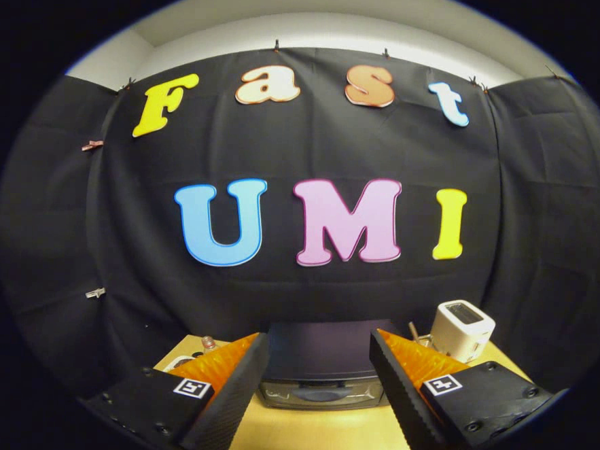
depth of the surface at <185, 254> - 73.2 cm.
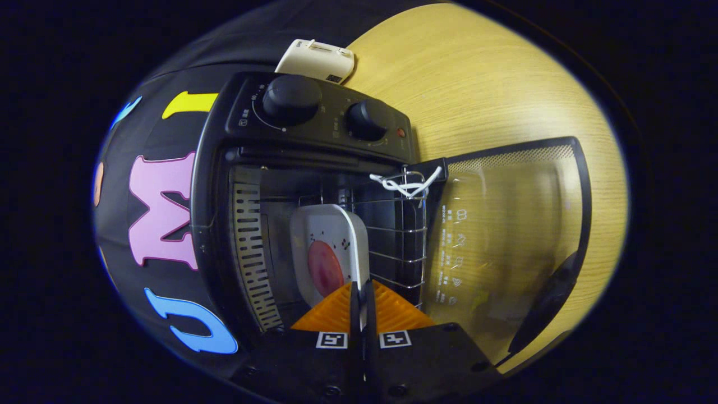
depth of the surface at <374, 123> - 11.6 cm.
